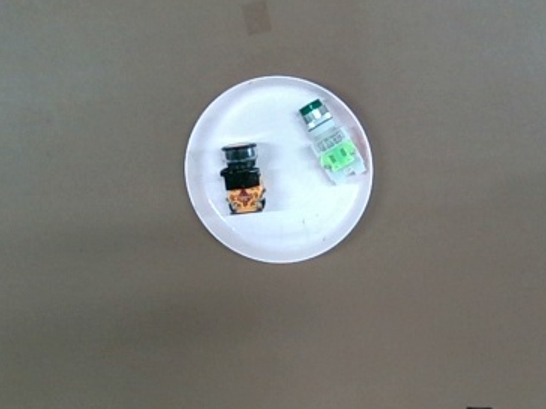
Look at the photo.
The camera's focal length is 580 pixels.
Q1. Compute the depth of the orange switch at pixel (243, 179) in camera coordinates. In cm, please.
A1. 56.8 cm.

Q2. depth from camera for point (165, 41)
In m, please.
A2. 0.577 m.

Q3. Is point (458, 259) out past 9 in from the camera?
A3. Yep.

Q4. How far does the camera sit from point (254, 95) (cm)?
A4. 57.0 cm.

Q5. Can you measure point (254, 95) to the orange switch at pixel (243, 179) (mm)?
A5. 82 mm.

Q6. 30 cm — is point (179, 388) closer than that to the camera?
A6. Nope.

